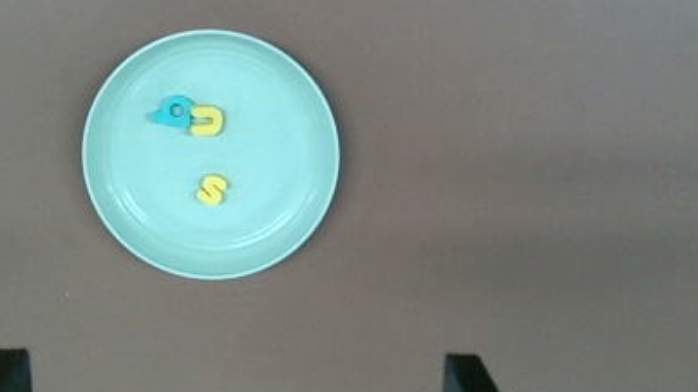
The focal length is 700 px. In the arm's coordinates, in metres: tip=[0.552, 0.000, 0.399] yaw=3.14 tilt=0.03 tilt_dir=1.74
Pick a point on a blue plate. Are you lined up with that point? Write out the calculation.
Blue plate: at (275, 147)
Where the gripper would land: (268, 116)
Error right in the picture ≈ 0.005 m
Error up in the picture ≈ -0.025 m
Picture right, in the arm's axes = (cos(yaw), sin(yaw)) = (cos(3.14), sin(3.14)) = (-1.000, 0.002)
Picture up, in the arm's axes = (-sin(yaw), cos(yaw)) = (-0.002, -1.000)
Move = error right × picture right + error up × picture up = 0.005 × (-1.000, 0.002) + (-0.025) × (-0.002, -1.000) = (-0.005, 0.025) m
New position = tip + move = (0.552, 0.000) + (-0.005, 0.025) = (0.547, 0.025) m
Length of the move = √((-0.005)² + 0.025²) = 0.025 m
Lined up (within 0.02 m)? 0.025 ≥ 0.02, so no
